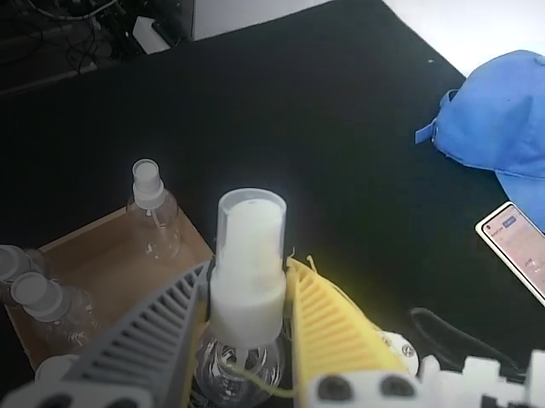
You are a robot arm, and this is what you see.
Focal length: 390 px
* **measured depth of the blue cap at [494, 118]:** 0.461 m
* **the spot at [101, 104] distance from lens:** 0.482 m
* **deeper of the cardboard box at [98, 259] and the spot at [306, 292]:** the cardboard box at [98, 259]
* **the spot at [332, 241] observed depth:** 0.432 m
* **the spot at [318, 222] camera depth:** 0.442 m
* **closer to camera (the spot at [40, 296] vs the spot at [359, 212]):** the spot at [40, 296]
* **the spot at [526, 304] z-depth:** 0.433 m
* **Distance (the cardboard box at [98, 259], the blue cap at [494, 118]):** 0.472 m
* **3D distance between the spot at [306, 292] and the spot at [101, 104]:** 0.448 m
